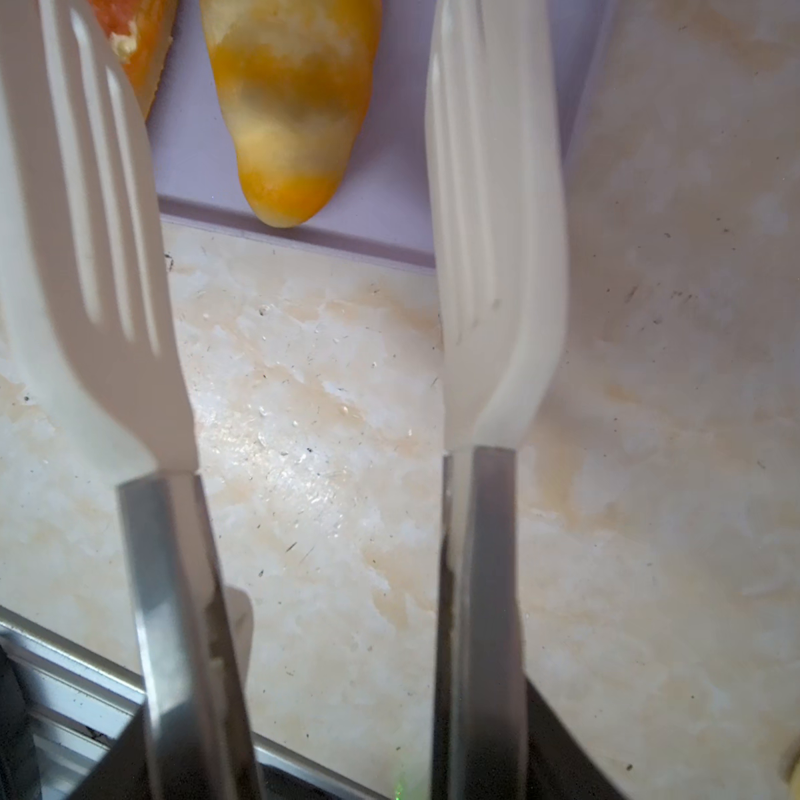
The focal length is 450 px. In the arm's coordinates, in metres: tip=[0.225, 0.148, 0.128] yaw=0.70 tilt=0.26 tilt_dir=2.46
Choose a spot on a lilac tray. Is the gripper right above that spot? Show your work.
Lilac tray: pixel (377, 221)
Where the gripper would land: (341, 447)
Gap right in the image ~ 0.013 m
Gap up in the image ~ 0.093 m
Image right, in the arm's axes = (cos(yaw), sin(yaw)) = (cos(0.70), sin(0.70)) = (0.765, 0.644)
Image up, in the arm's axes = (-sin(yaw), cos(yaw)) = (-0.644, 0.765)
Move = gap right * image right + gap up * image up = 0.013 * (0.765, 0.644) + 0.093 * (-0.644, 0.765) = (-0.050, 0.080) m
Target = tip + move = (0.225, 0.148) + (-0.050, 0.080) = (0.175, 0.228) m
Length of the move = sqrt((-0.050)**2 + 0.080**2) = 0.094 m
Lined up (within 0.02 m)? 0.094 >= 0.02, so no
